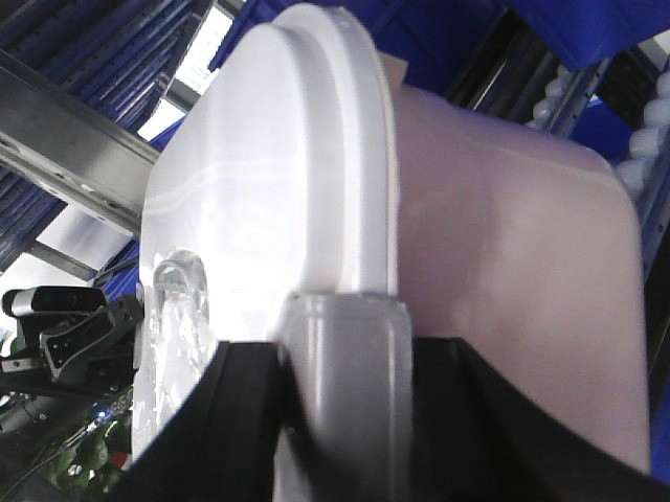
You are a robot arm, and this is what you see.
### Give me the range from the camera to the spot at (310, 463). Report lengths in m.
~0.095 meters

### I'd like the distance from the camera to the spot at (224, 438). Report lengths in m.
~0.079 meters

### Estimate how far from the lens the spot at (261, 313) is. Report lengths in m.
~0.124 meters

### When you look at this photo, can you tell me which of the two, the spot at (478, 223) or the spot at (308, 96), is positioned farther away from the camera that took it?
The spot at (478, 223)

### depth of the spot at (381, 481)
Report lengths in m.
~0.092 meters

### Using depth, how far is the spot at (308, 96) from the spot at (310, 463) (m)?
~0.076 meters

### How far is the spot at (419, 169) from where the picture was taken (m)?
~0.143 meters

